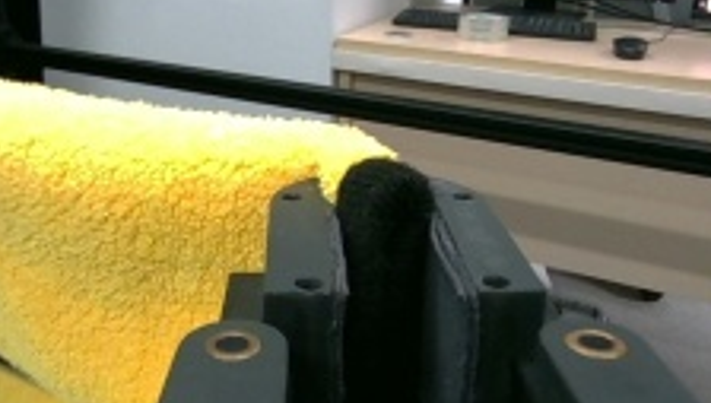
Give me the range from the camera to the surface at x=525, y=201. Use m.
1.4 meters
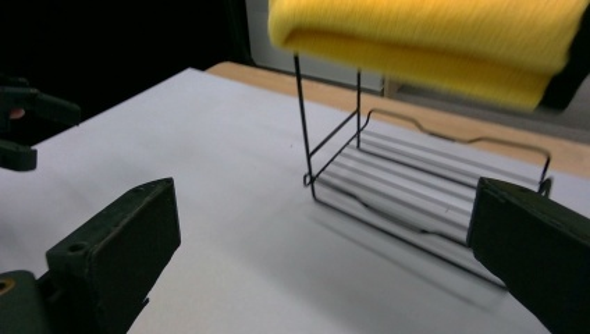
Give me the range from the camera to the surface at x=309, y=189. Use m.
0.4 meters
